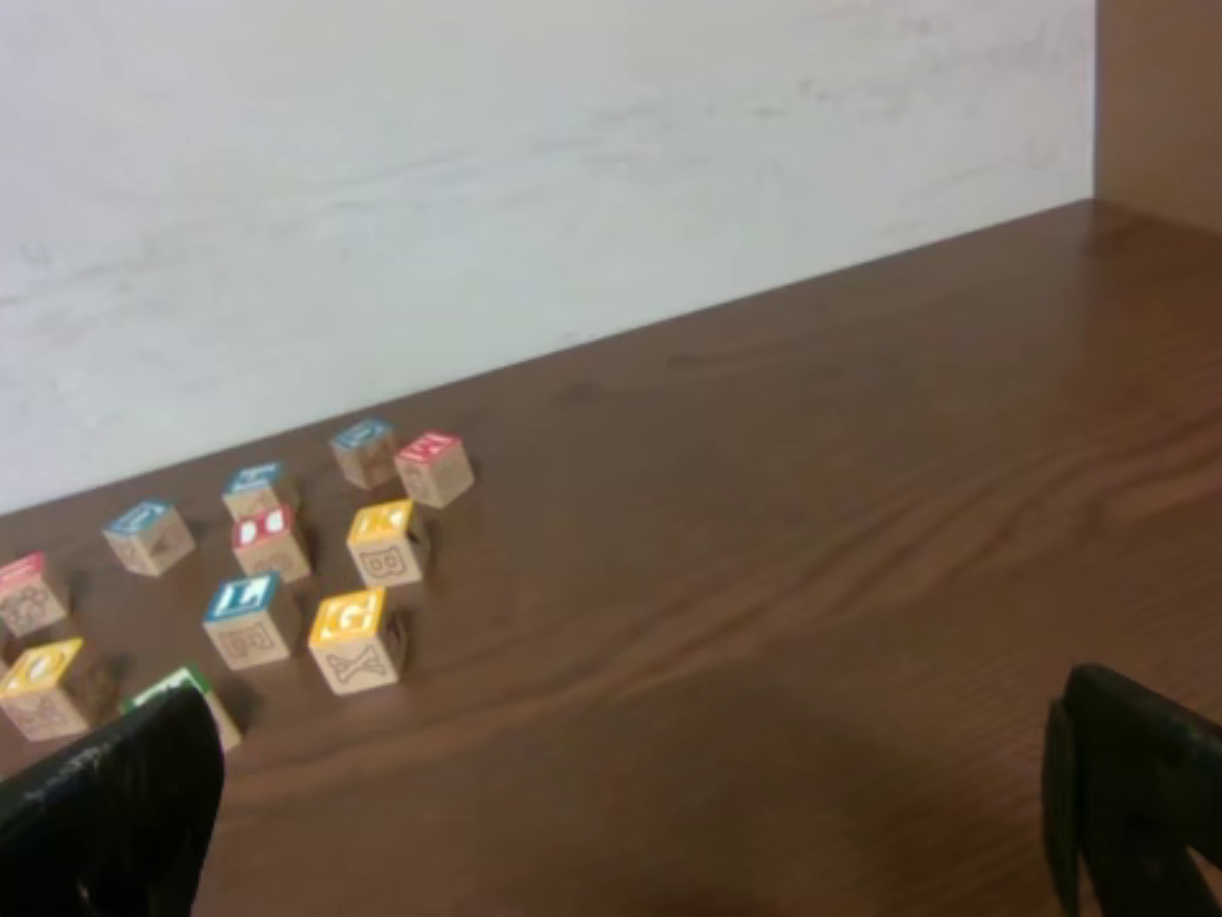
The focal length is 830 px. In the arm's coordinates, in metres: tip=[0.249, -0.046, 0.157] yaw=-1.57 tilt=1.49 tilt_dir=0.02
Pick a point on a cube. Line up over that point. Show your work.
Cube: at (357, 635)
Where the gripper would land: below the image
Offset right in the image ≈ -0.140 m
Offset up in the image ≈ 0.195 m
Image right, in the arm's axes = (cos(yaw), sin(yaw)) = (cos(-1.57), sin(-1.57)) = (0.001, -1.000)
Image up, in the arm's axes = (-sin(yaw), cos(yaw)) = (1.000, 0.001)
Move = offset right * image right + offset up * image up = -0.140 * (0.001, -1.000) + 0.195 * (1.000, 0.001) = (0.195, 0.140) m
Target = tip + move = (0.249, -0.046) + (0.195, 0.140) = (0.444, 0.094) m
Distance to move = sqrt(0.195^2 + 0.140^2) = 0.240 m
Already lined up (within 0.02 m)? 0.240 >= 0.02, so no
